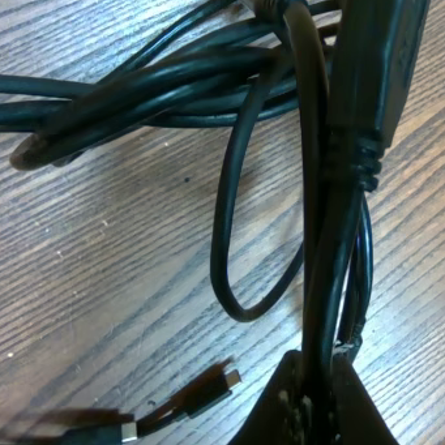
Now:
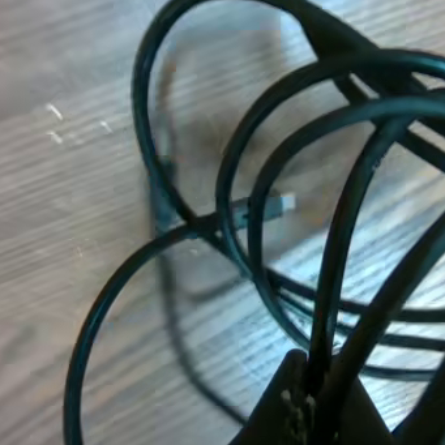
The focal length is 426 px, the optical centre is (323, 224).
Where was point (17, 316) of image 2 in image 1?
out of view
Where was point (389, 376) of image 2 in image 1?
hidden
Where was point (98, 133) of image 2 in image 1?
out of view
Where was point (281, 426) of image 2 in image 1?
on the gripper
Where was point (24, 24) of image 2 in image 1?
out of view
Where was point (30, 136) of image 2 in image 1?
out of view
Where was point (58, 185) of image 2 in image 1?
out of view
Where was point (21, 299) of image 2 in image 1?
out of view
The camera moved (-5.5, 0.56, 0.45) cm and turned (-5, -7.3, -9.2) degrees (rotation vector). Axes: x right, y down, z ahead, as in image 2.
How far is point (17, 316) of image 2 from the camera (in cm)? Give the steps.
In image 1: out of view, so can't triangulate
Estimated depth ≈ 19.1 cm
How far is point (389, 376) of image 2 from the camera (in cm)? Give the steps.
In image 1: hidden, so can't triangulate
Estimated depth ≈ 23.5 cm
